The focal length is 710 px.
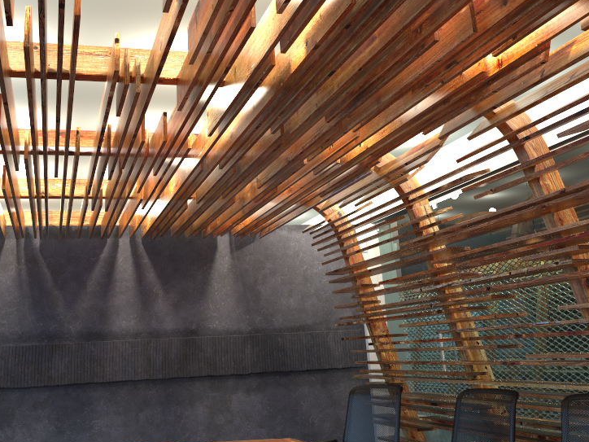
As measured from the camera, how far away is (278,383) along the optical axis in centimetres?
902

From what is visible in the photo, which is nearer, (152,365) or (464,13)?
(464,13)

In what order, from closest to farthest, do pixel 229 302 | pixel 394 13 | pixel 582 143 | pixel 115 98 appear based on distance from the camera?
1. pixel 394 13
2. pixel 582 143
3. pixel 115 98
4. pixel 229 302

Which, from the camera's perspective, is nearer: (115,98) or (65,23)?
(65,23)

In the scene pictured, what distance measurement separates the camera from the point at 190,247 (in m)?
8.97

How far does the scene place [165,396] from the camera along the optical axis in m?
8.58

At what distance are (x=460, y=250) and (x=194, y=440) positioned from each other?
4.43m

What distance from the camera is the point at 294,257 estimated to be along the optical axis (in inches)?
369

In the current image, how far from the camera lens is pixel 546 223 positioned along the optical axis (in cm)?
480

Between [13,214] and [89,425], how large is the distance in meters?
2.64

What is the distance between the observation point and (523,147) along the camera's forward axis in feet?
15.6

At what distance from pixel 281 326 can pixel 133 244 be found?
2098mm

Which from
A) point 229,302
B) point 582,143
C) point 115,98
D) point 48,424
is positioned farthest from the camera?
point 229,302

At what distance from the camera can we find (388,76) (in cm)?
383

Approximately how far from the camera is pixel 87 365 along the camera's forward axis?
834 cm

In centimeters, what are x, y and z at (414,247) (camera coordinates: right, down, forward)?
(99, 20, 609)

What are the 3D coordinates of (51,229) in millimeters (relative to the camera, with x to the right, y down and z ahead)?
(-2899, 101, 8470)

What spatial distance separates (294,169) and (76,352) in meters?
4.05

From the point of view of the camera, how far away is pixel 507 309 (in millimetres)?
7072

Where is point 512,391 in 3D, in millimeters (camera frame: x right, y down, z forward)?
(1415, 1091, 4970)

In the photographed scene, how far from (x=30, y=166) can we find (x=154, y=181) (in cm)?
106

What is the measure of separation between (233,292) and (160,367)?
1239 mm

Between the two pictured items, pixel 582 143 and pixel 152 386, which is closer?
pixel 582 143
